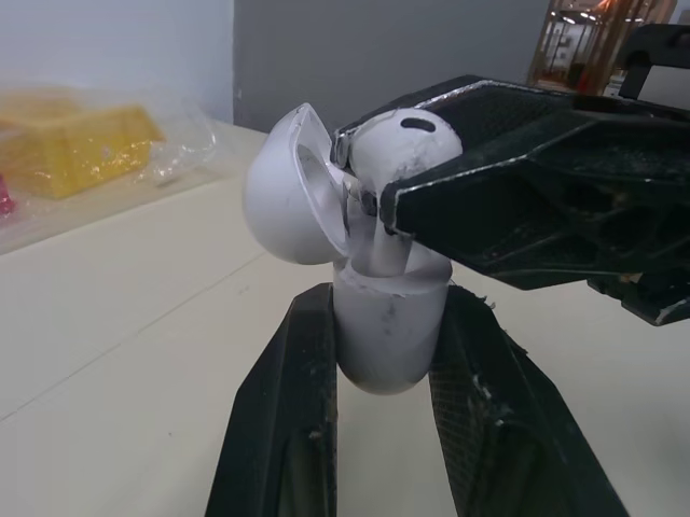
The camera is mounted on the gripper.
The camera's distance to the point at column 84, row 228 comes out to 382 mm.
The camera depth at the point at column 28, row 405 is 215 mm.
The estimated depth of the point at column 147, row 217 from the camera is 411 mm.
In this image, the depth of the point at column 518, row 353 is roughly 66 mm.
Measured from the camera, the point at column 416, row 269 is 70 mm away.
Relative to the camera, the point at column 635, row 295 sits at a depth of 94 mm.
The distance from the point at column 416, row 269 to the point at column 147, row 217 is 400 mm.
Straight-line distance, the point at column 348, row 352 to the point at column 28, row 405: 223 mm.
